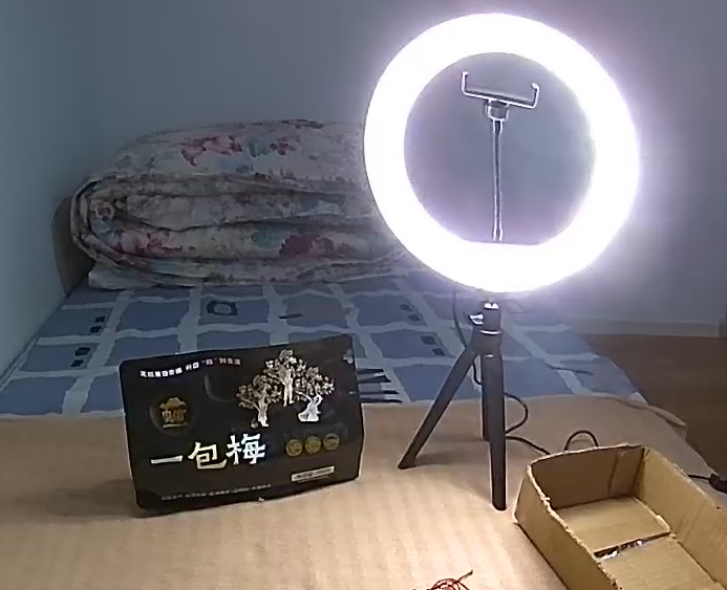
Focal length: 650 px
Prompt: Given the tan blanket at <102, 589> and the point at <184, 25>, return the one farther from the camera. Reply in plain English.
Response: Between the tan blanket at <102, 589> and the point at <184, 25>, the greater distance from the camera belongs to the point at <184, 25>.

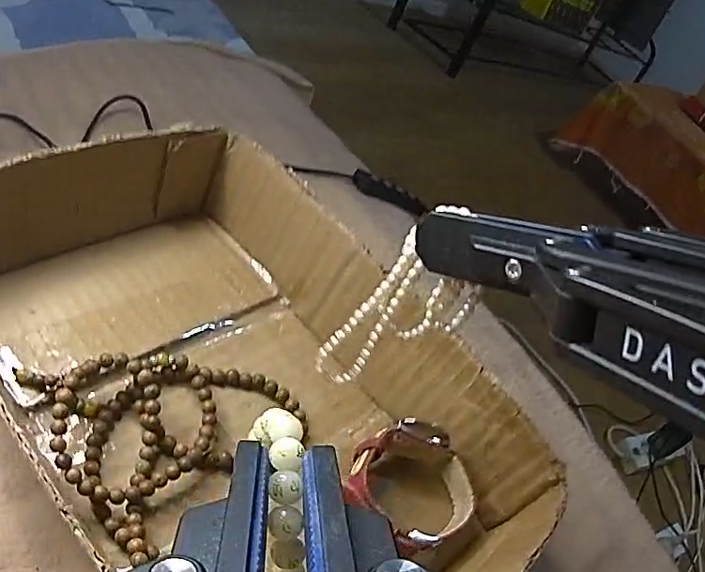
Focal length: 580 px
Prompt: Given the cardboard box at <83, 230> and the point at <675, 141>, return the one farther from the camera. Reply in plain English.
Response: Between the cardboard box at <83, 230> and the point at <675, 141>, the greater distance from the camera belongs to the point at <675, 141>.

